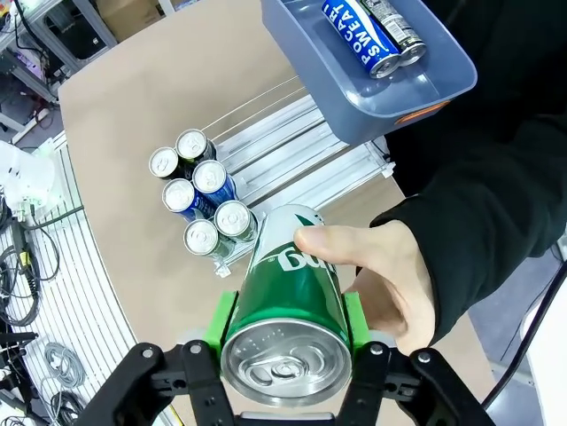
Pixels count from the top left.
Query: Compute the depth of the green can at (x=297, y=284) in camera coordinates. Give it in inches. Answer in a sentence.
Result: From where the picture was taken, the green can at (x=297, y=284) is about 5.4 inches away.
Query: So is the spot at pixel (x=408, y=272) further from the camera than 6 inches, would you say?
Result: yes
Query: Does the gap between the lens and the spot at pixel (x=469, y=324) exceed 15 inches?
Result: yes
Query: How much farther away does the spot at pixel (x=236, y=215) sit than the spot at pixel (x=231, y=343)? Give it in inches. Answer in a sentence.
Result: Along the optical axis, the spot at pixel (x=236, y=215) lies beyond the spot at pixel (x=231, y=343) by 13.2 inches.
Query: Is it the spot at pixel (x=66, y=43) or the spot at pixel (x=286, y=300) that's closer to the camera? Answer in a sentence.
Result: Of the two, the spot at pixel (x=66, y=43) and the spot at pixel (x=286, y=300), the one nearest the camera is the spot at pixel (x=286, y=300).
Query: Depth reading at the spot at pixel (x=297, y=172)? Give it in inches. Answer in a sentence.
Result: The image puts the spot at pixel (x=297, y=172) at a depth of 23.4 inches.
